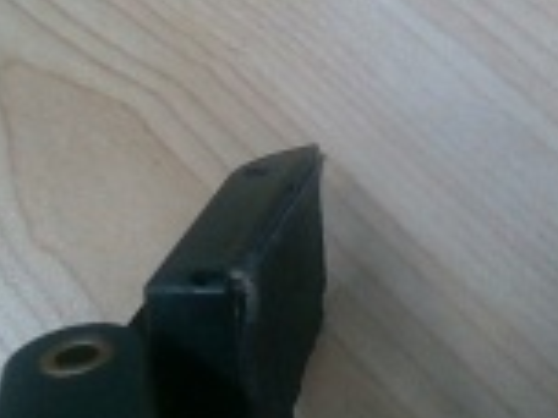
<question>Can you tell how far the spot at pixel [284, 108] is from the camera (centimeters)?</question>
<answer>Around 12.6 centimetres.</answer>
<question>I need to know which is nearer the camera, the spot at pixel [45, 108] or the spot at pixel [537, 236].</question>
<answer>The spot at pixel [537, 236] is the nearer one.</answer>
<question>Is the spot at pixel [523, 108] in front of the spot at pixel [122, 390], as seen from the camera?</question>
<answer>No</answer>
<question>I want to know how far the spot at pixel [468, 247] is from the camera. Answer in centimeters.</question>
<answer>Somewhere near 11.0 centimetres.</answer>
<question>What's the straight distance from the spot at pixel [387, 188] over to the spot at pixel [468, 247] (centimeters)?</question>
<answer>About 1.5 centimetres.</answer>
